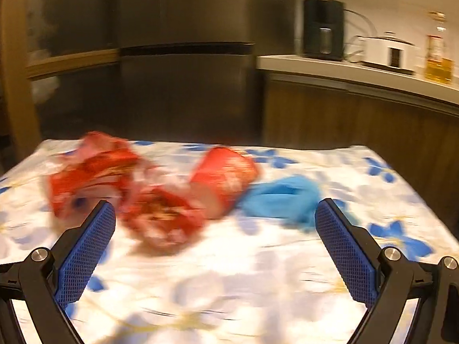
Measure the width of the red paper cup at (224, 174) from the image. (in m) It measures about 0.062 meters.
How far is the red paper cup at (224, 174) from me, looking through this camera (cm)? The depth is 27.3 centimeters.
